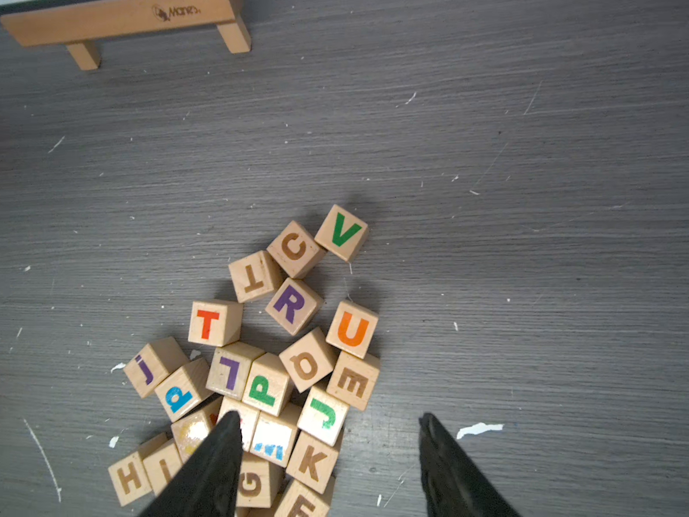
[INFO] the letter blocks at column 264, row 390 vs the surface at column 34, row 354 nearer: letter blocks at column 264, row 390
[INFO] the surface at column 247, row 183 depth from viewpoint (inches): 10.0
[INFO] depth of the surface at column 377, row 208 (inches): 9.2
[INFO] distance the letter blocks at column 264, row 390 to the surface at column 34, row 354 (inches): 10.0
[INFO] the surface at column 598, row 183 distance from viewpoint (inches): 8.3
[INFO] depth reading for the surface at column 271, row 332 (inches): 9.4
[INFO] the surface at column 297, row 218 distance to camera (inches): 9.6
